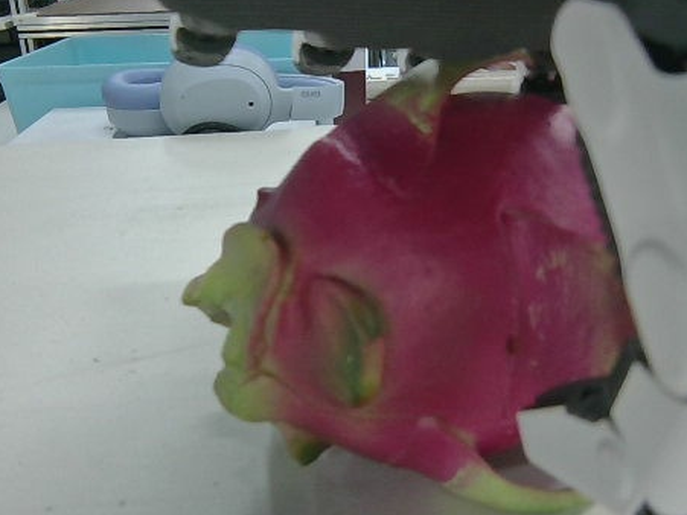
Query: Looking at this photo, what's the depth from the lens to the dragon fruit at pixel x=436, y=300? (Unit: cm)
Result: 14.7 centimetres
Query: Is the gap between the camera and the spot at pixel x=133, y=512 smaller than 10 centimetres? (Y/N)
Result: N
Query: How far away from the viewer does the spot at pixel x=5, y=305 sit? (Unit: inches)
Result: 12.0 inches
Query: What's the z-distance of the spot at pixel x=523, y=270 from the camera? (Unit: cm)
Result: 14.7 centimetres
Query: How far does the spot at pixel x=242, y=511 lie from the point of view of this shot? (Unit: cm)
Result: 19.5 centimetres
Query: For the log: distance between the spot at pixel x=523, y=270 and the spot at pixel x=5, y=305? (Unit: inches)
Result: 9.5 inches
